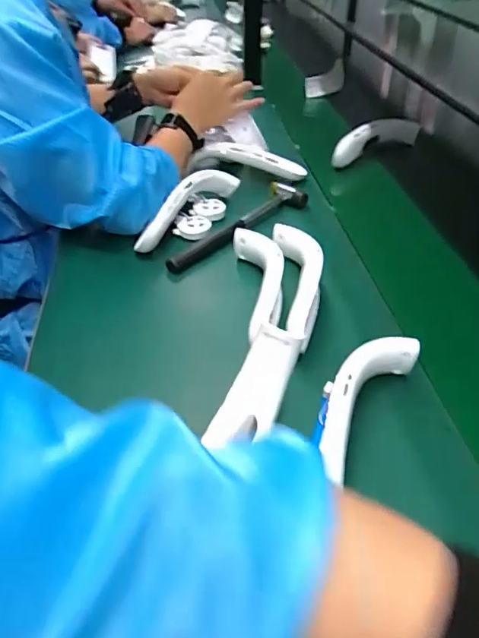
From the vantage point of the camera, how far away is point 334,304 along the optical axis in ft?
1.96

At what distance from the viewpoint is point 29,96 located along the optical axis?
54.6 cm

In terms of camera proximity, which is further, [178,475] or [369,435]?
[369,435]

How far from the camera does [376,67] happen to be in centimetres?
236.8

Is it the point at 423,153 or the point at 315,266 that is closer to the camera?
the point at 315,266

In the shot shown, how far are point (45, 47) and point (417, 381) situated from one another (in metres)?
0.53

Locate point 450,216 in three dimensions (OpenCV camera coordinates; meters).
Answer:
(0.720, -0.349, 1.696)

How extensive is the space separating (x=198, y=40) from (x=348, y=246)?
94.9 centimetres

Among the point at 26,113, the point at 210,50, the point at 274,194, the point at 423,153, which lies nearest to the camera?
the point at 26,113

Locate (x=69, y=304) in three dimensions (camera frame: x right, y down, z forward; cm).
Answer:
(-22.1, -1.8, 64.6)

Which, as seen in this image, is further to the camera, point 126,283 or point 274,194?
point 274,194

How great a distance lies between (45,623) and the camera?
174 mm

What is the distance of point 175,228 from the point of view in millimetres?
666

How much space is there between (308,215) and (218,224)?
0.433 ft

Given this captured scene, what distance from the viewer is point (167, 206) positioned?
648 millimetres

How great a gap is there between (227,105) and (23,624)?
789 mm

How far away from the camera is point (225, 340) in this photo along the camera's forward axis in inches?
25.28

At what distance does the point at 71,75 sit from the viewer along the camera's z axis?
58.1cm

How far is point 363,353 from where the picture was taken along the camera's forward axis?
434 mm

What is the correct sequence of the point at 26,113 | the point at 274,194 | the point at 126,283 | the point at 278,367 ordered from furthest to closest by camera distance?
the point at 274,194 > the point at 126,283 > the point at 26,113 > the point at 278,367

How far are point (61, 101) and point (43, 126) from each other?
0.04 metres

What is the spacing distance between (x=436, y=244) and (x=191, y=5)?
185.4 centimetres

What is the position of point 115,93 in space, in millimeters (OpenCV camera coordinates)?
(-214, -390, 857)
